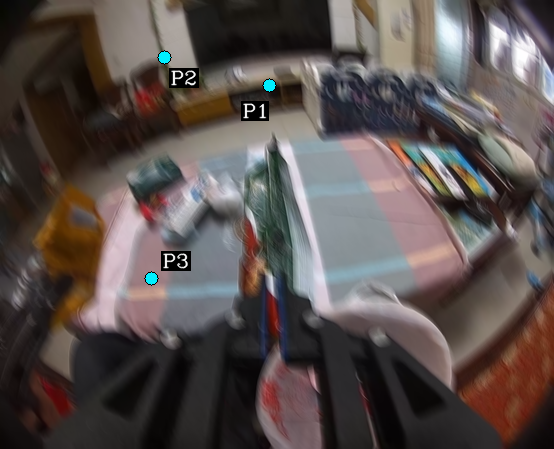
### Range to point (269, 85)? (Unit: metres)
~2.00 m

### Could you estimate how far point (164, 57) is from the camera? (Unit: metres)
~1.78 m

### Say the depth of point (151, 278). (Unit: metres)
~0.37 m

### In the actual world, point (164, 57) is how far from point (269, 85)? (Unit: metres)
~1.43 m

